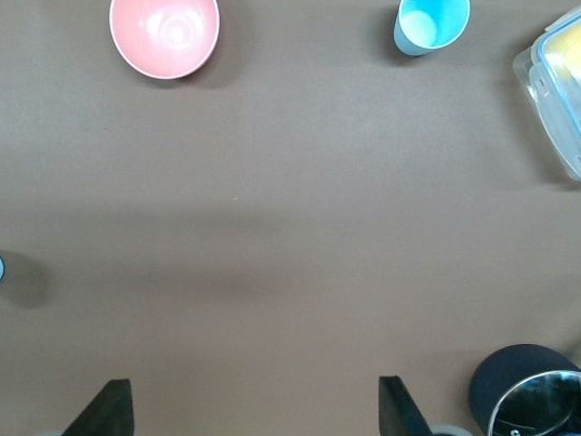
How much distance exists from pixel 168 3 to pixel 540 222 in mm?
572

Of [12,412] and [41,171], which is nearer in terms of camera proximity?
[41,171]

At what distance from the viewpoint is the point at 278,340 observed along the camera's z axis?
61.4 cm

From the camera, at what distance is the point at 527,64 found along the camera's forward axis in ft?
1.704

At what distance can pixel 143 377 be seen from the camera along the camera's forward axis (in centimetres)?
63.1

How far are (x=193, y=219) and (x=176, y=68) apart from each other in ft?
0.657

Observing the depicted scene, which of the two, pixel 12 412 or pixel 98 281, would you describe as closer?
pixel 98 281

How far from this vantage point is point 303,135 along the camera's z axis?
568 mm

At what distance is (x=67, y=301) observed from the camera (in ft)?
2.027

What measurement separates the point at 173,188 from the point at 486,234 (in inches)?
17.26

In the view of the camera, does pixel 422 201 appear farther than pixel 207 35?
Yes

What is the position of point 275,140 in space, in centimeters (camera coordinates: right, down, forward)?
(-2.1, -10.5, 57.0)

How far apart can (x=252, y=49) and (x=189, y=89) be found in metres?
0.099

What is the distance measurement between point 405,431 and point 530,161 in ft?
1.805

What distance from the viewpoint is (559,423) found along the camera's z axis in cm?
58.3

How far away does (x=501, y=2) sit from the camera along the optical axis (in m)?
0.535

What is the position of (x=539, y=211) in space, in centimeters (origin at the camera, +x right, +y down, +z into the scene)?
(33.9, -0.9, 57.1)

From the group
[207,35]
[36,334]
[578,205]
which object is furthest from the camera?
[36,334]

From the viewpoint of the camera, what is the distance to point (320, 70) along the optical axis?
55.5cm

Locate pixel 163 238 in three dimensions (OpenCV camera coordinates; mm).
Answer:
(-181, 30, 596)

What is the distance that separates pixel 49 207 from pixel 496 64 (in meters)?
0.642

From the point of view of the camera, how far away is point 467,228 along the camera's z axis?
22.77 inches

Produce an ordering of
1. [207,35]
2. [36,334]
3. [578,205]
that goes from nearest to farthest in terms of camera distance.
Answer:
[207,35] → [578,205] → [36,334]
